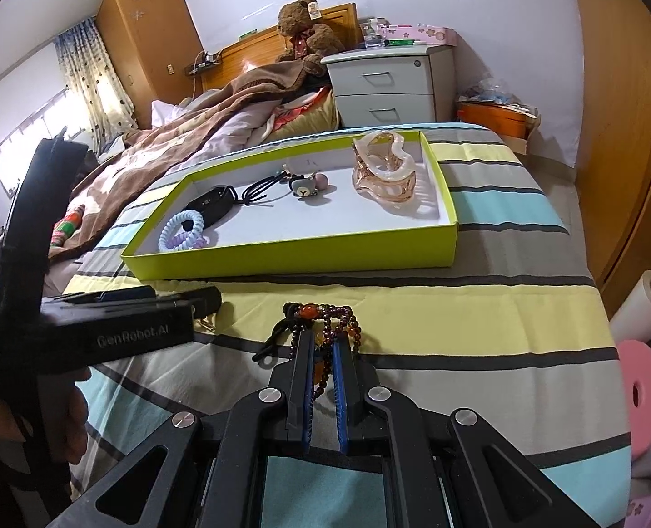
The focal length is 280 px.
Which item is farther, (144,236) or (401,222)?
(144,236)

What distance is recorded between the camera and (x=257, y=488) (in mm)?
46

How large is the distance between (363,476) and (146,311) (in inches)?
4.70

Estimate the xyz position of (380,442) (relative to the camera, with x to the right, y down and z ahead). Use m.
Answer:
(0.015, 0.048, 0.064)

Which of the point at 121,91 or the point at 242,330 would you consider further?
the point at 121,91

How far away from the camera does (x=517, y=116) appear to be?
0.78 metres

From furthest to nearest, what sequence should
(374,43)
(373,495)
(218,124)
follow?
(374,43), (218,124), (373,495)

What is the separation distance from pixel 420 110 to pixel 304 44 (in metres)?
0.60

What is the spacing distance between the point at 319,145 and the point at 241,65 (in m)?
1.86

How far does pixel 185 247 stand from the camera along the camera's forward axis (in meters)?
0.22

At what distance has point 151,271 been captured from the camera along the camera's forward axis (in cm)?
21.5

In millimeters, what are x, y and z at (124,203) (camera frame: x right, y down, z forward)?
(-513, -159, 571)

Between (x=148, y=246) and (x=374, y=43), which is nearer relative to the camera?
(x=148, y=246)

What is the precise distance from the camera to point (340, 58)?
2.613ft

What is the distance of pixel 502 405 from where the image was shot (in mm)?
98

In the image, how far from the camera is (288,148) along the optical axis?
10.91 inches

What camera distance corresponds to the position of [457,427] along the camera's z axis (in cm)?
6.0

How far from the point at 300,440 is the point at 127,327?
0.09 meters

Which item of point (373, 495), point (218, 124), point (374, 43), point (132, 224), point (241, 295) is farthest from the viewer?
point (374, 43)

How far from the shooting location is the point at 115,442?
4.67 inches

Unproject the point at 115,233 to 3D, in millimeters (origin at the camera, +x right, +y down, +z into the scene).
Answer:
(-327, -50, 346)

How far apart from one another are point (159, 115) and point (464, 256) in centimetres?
223.6

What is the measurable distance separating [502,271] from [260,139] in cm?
85.5
